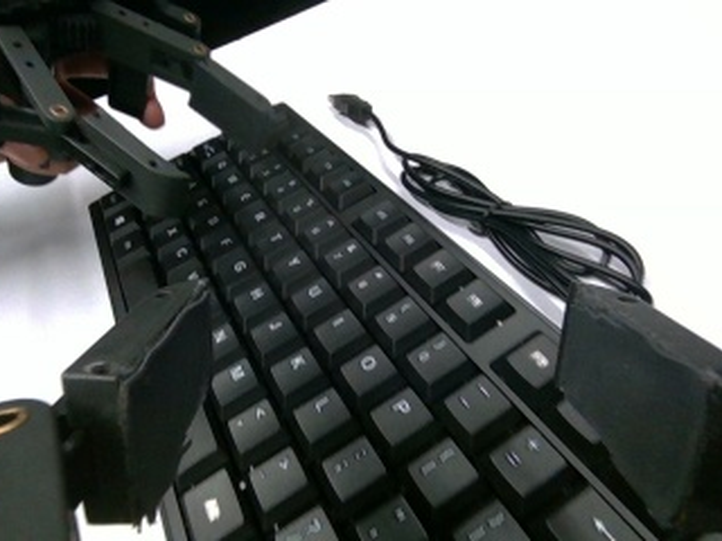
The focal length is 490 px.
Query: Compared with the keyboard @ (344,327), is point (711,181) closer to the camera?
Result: no
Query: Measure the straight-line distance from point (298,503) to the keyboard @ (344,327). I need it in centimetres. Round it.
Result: about 6 centimetres
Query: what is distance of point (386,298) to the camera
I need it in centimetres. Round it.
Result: about 17 centimetres
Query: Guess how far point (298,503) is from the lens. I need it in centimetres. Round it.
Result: about 13 centimetres
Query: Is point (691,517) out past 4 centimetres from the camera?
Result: yes
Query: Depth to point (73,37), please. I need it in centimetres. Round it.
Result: about 20 centimetres
